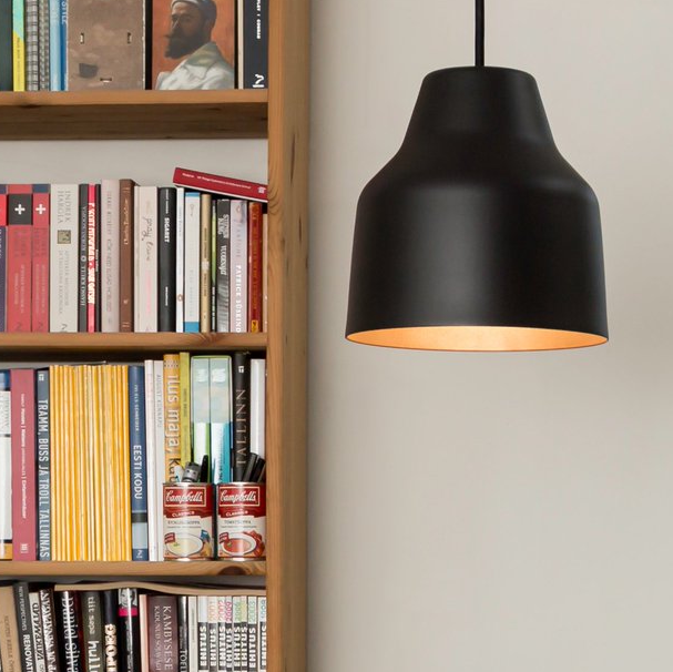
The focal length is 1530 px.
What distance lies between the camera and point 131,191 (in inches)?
94.0

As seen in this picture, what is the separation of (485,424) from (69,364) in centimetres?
69

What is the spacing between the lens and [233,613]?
7.60 feet

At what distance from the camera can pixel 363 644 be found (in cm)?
253

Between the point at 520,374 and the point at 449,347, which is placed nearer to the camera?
the point at 449,347

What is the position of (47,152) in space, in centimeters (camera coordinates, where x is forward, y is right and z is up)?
(262, -49, 31)

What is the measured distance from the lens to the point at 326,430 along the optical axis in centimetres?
256

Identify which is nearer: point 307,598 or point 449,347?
point 449,347

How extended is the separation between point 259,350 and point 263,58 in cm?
45

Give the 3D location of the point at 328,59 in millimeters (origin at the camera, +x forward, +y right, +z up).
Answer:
(2600, -13, 466)

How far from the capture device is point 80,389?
238 centimetres

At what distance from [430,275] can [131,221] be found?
32.2 inches

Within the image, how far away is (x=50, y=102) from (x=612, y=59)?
926mm

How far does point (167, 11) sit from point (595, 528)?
1.07 meters

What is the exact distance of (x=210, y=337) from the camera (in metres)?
2.29

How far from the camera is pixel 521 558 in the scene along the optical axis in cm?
252

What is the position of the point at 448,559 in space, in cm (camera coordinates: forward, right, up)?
(253, 19, -37)

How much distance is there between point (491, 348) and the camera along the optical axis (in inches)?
79.7

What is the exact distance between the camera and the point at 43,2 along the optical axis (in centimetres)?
243

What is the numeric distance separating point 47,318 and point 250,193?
369 millimetres
